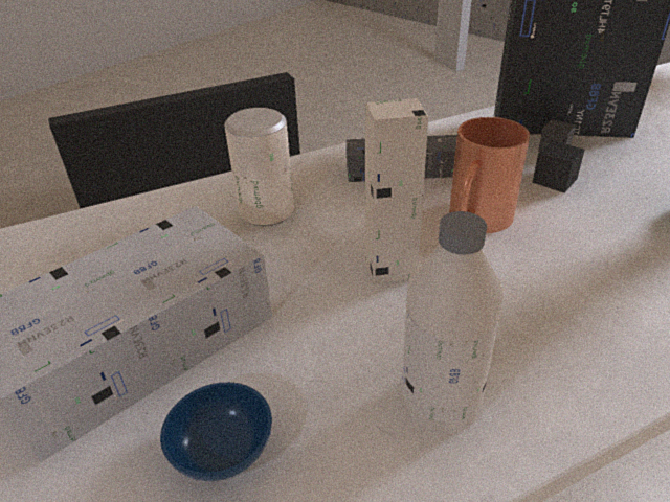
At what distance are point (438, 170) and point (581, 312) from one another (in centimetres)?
27.6

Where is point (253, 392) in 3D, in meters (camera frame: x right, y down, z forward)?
(-0.063, 0.111, 0.453)

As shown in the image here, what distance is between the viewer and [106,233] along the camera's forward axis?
0.679 metres

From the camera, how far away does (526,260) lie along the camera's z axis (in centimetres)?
61.4

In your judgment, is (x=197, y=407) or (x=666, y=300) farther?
(x=666, y=300)

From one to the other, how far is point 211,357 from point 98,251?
138mm

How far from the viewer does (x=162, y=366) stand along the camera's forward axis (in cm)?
48.8

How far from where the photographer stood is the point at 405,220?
21.55 inches

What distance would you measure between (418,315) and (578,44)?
1.812 feet

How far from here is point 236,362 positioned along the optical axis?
517 mm

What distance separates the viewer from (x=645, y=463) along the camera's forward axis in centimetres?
139.8

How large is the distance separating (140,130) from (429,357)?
1.795 meters

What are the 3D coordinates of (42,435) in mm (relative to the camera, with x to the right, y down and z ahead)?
(-216, 137, 436)

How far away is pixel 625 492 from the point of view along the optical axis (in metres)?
1.344

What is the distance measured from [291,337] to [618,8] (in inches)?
23.14

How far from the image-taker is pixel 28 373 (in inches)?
16.30

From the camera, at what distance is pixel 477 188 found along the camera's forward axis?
24.53 inches

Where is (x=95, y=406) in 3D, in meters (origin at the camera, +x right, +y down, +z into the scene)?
(-0.186, 0.121, 0.458)

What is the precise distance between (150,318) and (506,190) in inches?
15.29
